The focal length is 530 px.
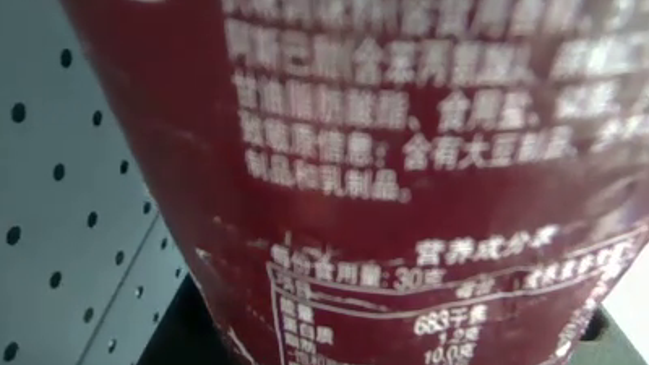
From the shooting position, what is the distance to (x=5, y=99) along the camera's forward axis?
0.137m

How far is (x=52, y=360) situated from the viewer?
16.8 centimetres

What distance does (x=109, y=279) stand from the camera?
19.5 cm

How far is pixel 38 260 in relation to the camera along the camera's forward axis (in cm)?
15.6

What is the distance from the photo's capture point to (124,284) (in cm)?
20.4

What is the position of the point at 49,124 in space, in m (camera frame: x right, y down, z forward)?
(-0.079, -0.017, 0.153)

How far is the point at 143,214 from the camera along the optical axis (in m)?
0.212

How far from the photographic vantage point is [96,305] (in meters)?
0.188

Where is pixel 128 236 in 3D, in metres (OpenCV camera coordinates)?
(-0.075, 0.021, 0.203)

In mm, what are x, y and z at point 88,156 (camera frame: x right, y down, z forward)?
(-76, -8, 172)

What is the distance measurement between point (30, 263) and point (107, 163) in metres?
0.045

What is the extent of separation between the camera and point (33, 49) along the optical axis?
0.143 meters

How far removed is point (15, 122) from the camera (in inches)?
5.53
